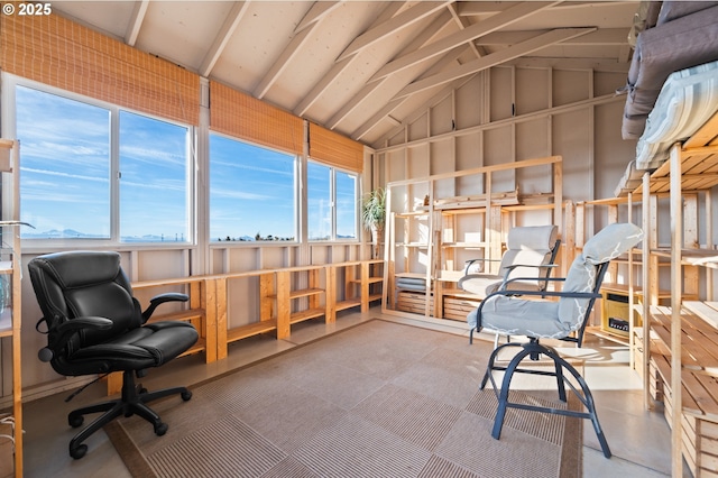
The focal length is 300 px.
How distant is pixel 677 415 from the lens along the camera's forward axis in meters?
1.27

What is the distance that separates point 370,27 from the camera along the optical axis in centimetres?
316

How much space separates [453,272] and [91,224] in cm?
406

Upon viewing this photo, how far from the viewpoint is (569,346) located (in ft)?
9.67

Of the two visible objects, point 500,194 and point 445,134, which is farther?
point 445,134

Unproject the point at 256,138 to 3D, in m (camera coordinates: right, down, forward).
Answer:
(-1.18, -1.15, 3.43)

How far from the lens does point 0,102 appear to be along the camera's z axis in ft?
6.61

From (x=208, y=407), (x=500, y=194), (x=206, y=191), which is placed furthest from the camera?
(x=500, y=194)

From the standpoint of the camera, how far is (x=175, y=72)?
276cm

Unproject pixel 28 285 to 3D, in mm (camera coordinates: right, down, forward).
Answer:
(-2322, 327, 2102)

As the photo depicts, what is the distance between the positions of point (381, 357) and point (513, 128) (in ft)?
11.1

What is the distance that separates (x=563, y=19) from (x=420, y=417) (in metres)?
3.80

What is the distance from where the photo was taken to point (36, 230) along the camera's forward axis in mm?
2160

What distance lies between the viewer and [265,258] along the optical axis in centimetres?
360

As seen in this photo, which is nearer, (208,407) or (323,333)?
(208,407)

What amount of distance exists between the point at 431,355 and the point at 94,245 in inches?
118

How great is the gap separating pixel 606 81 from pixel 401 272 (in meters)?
3.59

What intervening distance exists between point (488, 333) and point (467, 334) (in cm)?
25

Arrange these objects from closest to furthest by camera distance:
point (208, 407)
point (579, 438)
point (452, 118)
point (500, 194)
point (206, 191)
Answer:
point (579, 438)
point (208, 407)
point (206, 191)
point (500, 194)
point (452, 118)

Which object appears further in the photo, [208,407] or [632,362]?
[632,362]

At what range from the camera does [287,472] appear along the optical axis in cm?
141

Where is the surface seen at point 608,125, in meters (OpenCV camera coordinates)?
(2.86, -1.30, 3.43)

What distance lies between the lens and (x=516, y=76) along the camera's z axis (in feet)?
13.2
